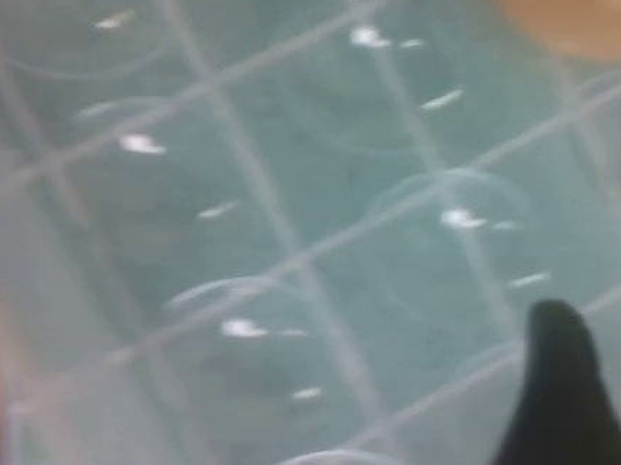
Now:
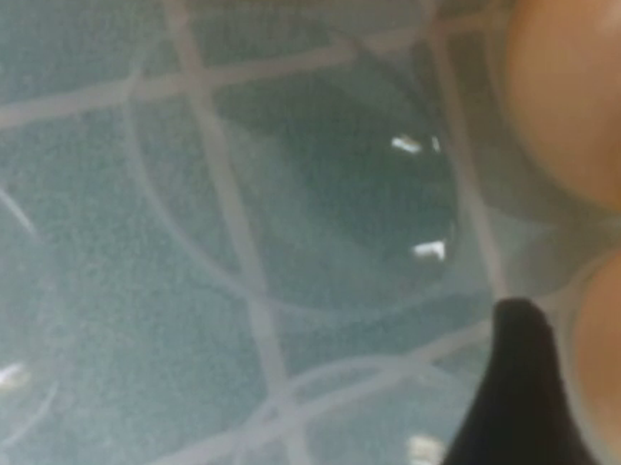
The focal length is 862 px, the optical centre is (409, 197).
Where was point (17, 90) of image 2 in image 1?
[493, 139]
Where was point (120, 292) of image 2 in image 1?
[557, 225]
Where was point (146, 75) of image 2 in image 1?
[547, 115]
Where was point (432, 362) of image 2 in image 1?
out of view
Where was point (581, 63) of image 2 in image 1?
out of view
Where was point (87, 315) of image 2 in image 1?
[545, 239]
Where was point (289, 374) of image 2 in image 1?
out of view
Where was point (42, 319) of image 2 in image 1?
[526, 244]
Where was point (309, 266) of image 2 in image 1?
out of view
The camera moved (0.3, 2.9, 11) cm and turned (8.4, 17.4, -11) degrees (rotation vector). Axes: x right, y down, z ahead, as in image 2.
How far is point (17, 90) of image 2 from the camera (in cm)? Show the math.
Same point in image 1: (493, 139)
Lens distortion: small
Corrected for the turn = (493, 139) rotated by (-8.4, -17.4, 11) degrees = (227, 258)
Disparity in x = 227 - 17 = 210 px
Pixels from centre = 227 - 409 = -182 px
Depth = (focal length · move right - pixels from centre · move ahead) / disparity = (862 · 0.3 - (-182) · 11) / 210 = (258.6 - (-2002)) / 210 = 2260.6 / 210 = 10.8 cm
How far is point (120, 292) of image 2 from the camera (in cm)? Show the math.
Same point in image 1: (557, 225)
Lens distortion: small
Corrected for the turn = (557, 225) rotated by (-8.4, -17.4, 11) degrees = (274, 356)
Disparity in x = 274 - 120 = 154 px
Pixels from centre = 274 - 409 = -135 px
Depth = (focal length · move right - pixels from centre · move ahead) / disparity = (862 · 0.3 - (-135) · 11) / 154 = (258.6 - (-1485)) / 154 = 1743.6 / 154 = 11.3 cm
